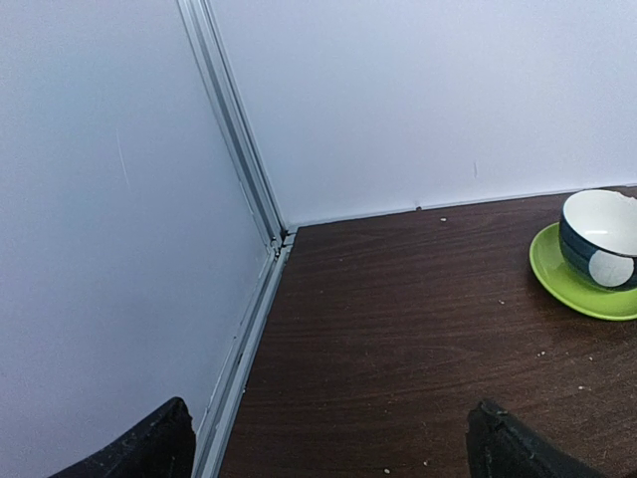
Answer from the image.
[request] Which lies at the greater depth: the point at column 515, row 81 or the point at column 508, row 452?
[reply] point at column 515, row 81
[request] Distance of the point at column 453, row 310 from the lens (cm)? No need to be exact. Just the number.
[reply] 29
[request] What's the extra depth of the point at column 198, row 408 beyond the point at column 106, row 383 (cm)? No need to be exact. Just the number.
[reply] 8
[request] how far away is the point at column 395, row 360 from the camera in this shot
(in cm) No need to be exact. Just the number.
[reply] 26
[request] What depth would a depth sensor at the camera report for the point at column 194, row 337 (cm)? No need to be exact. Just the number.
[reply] 29
